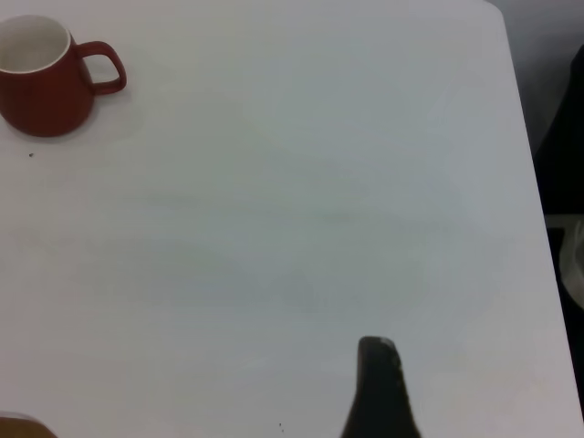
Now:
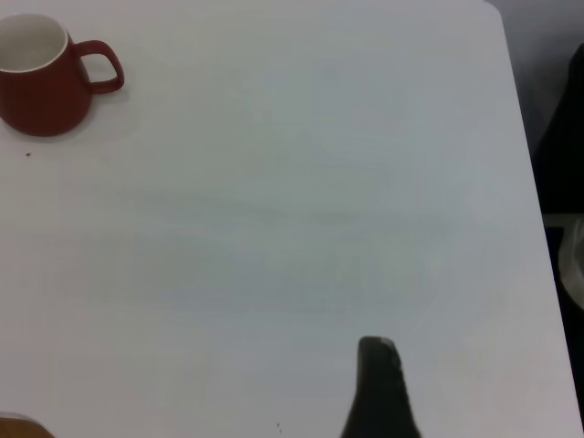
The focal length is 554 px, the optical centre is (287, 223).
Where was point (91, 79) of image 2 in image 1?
[94, 80]
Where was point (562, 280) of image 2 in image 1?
[563, 281]
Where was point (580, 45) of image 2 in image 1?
[582, 46]
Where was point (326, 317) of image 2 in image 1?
[327, 317]
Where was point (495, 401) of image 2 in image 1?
[496, 402]
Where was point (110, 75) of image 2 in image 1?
[113, 76]
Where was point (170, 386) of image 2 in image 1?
[171, 386]
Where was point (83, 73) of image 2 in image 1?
[85, 74]
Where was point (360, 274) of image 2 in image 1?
[361, 275]
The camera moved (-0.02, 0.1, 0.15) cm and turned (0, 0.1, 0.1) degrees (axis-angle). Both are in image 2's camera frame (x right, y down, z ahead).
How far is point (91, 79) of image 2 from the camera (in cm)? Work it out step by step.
Match in image 1: (94, 80)
Lens distortion: small
With the camera's turn undone = (94, 80) rotated by (0, -0.1, -0.1) degrees = (93, 80)
Parallax in x = 93 - 91 = 2 px, too small to triangulate
Depth by eye ≈ 59.8 cm
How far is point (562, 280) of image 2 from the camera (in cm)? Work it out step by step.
Match in image 1: (563, 281)
Lens distortion: small
With the camera's turn undone = (563, 281) rotated by (0, -0.1, -0.1) degrees = (562, 280)
Parallax in x = 562 - 562 = 0 px, too small to triangulate
Depth by eye ≈ 83.6 cm
